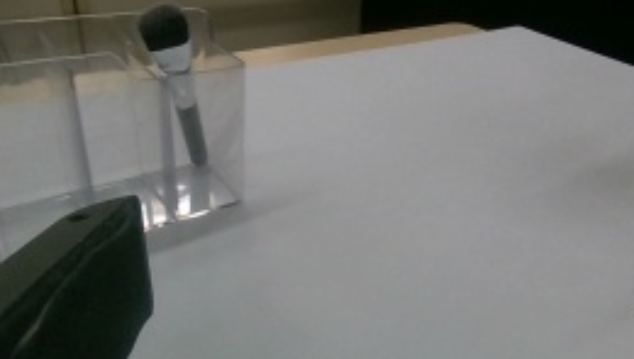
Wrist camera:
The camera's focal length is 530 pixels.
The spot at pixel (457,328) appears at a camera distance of 0.246 meters.
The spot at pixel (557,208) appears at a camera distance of 0.338 meters.
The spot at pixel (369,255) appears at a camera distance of 0.288 meters.
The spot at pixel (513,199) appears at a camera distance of 0.346 meters.
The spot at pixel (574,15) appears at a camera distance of 1.176 meters.
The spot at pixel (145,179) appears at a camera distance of 0.273 meters.
